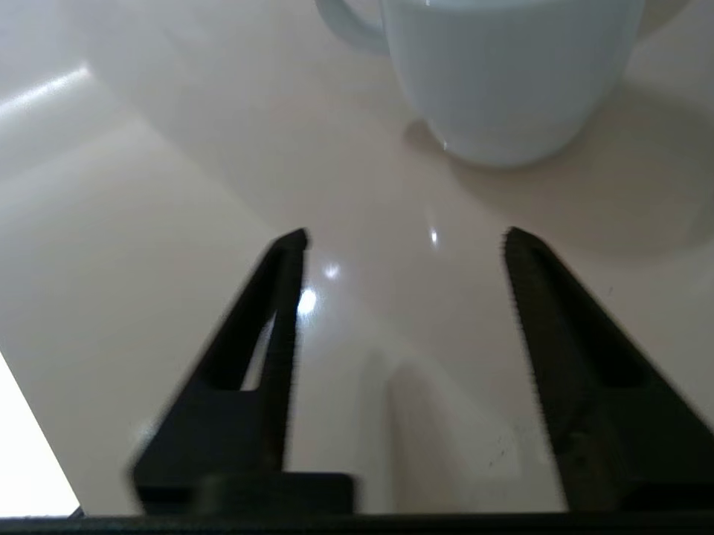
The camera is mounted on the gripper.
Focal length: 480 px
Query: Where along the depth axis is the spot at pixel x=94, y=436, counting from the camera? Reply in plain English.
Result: Roughly 0.182 metres from the viewpoint.
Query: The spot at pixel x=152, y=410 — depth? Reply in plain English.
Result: About 0.181 metres.
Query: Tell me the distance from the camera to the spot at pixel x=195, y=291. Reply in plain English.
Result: The camera is 0.202 metres from the spot at pixel x=195, y=291.
